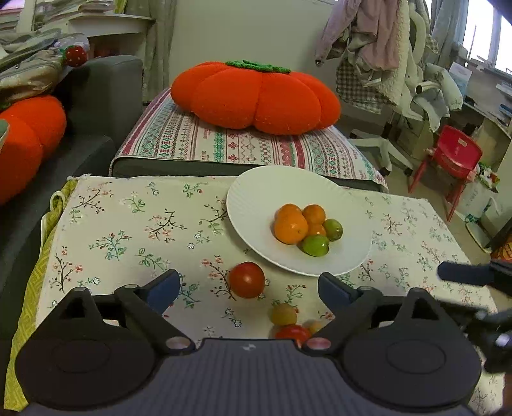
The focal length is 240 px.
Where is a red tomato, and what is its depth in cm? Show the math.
Pixel: (246, 277)
Edges: (229, 284), (264, 276)
Span in the image = √((264 − 229)² + (284 − 276)²) = 36 px
Real span ≈ 3.9 cm
Depth = focal length × real span / span in the image = 240 × 3.9 / 36 = 26.0 cm
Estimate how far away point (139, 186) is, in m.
0.33
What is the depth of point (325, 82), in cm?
166.7
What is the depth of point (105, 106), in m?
0.41
